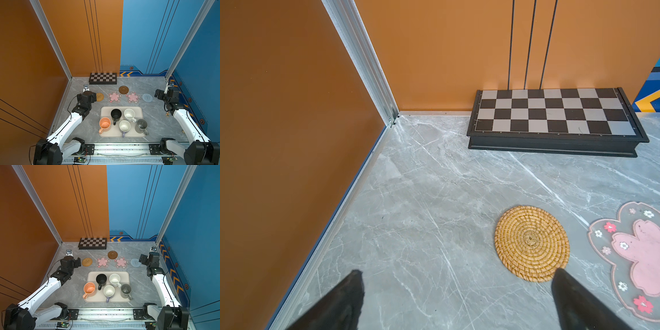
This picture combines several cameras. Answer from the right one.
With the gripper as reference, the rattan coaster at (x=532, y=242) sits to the right.
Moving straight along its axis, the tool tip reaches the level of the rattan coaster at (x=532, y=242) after 0.152 metres.
